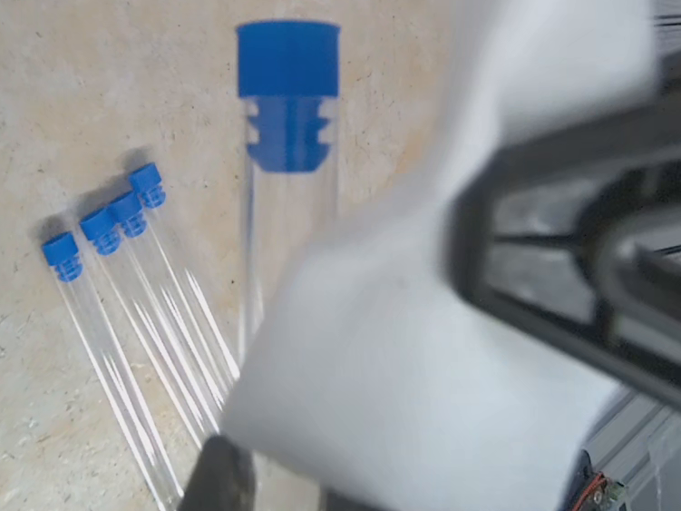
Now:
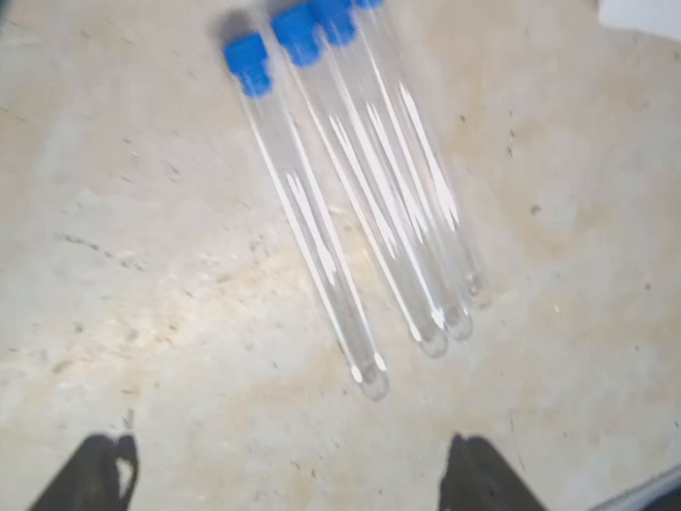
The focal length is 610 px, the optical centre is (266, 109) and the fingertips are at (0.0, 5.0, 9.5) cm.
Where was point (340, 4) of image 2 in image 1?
[133, 207]
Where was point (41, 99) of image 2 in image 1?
out of view
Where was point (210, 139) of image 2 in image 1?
[32, 318]
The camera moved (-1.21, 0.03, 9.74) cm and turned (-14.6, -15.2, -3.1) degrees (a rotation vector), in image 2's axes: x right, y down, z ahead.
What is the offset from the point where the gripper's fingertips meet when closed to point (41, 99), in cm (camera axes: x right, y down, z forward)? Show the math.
In image 1: out of view, so can't triangulate
Depth by eye ≈ 21.4 cm
Right of the camera = (x - centre x) * depth / focal length = (41 - 266) * 21.4 / 610 = -7.9 cm
Down from the camera = (y - centre y) * depth / focal length = (99 - 109) * 21.4 / 610 = -0.4 cm
Offset = (right, down, depth) - fingertips = (-7.9, -0.4, 21.4) - (0.0, 5.0, 9.5) = (-7.9, -5.4, 11.9) cm
Between the fingers? no
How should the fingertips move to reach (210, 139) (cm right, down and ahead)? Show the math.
In image 1: (32, 318)
Lens distortion: small
Corrected for the turn = (32, 318) rotated by (14.6, 15.2, 3.1) degrees = (206, 140)
Disparity in x = 206 - 210 = -4 px, too small to triangulate
Depth by eye ≈ 23.3 cm
Right of the camera = (x - centre x) * depth / focal length = (210 - 266) * 23.3 / 610 = -2.1 cm
Down from the camera = (y - centre y) * depth / focal length = (139 - 109) * 23.3 / 610 = 1.1 cm
Offset = (right, down, depth) - fingertips = (-2.1, 1.1, 23.3) - (0.0, 5.0, 9.5) = (-2.1, -3.9, 13.8) cm
Between the fingers? no
